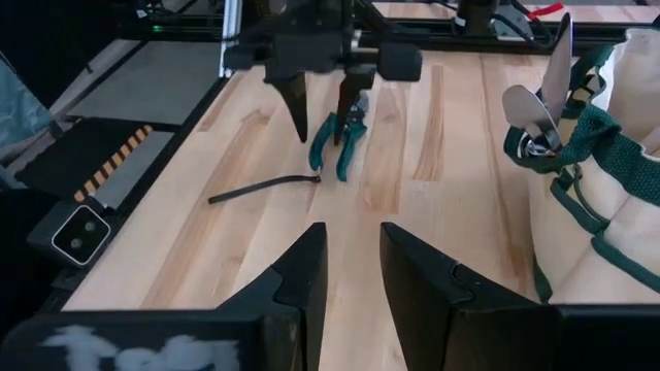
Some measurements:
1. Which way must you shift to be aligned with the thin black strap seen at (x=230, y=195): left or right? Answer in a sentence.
For alignment with the thin black strap seen at (x=230, y=195), the direction of travel is left.
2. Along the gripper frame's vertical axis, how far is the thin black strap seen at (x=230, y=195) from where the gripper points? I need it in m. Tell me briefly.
It's 0.082 m down in the gripper's frame.
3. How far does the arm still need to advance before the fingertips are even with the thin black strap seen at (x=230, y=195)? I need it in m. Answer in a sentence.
The axial distance from the jaws to the thin black strap seen at (x=230, y=195) is 0.237 m.
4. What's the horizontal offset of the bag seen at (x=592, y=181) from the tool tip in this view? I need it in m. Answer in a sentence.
With respect to the gripper tips, the lateral displacement of the bag seen at (x=592, y=181) is 0.137 m right.
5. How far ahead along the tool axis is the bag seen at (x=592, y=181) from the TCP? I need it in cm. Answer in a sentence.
Counting only the direction the gripper points, the bag seen at (x=592, y=181) is ahead of the jaw tips by 7.9 cm.
